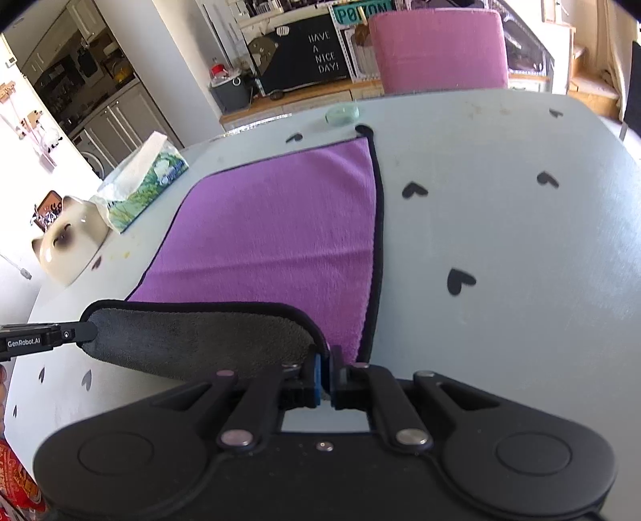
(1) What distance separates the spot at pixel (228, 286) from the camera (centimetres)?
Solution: 28.3 cm
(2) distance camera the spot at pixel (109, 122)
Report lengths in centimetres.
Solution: 180.4 cm
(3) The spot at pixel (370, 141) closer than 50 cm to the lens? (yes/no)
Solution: yes
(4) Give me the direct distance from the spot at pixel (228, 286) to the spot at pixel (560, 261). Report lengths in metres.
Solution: 0.311 m
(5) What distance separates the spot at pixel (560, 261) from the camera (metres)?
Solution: 0.200 m
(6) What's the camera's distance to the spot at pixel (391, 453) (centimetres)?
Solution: 5.3 cm
